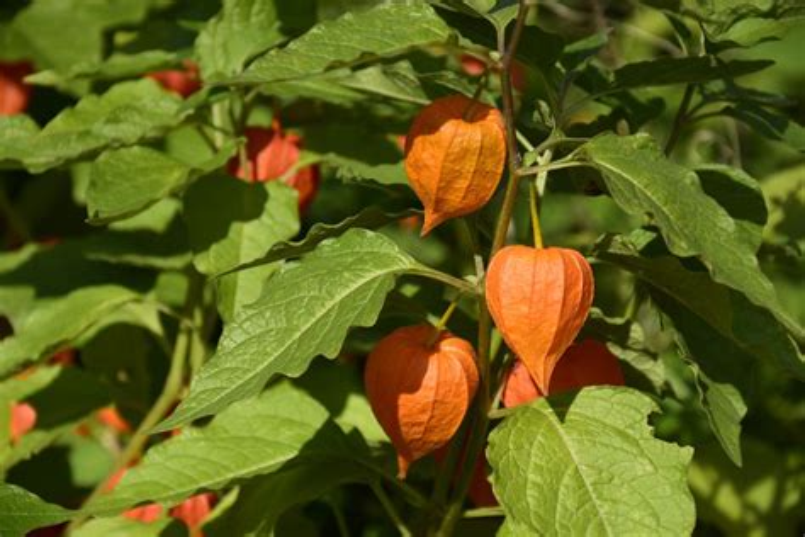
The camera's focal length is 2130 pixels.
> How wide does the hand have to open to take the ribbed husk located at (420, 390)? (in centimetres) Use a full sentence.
The estimated width of the ribbed husk located at (420, 390) is 3.7 centimetres.
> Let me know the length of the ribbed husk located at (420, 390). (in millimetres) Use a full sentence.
The real-world length of the ribbed husk located at (420, 390) comes to approximately 52 millimetres.
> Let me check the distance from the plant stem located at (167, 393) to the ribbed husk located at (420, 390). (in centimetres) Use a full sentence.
A straight line from the plant stem located at (167, 393) to the ribbed husk located at (420, 390) would be 23.0 centimetres long.
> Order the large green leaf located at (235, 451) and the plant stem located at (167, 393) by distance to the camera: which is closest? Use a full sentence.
Of the two, the large green leaf located at (235, 451) and the plant stem located at (167, 393), the one nearest the camera is the large green leaf.
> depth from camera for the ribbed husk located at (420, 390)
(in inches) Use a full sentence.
From the lens, the ribbed husk located at (420, 390) is about 27.9 inches away.
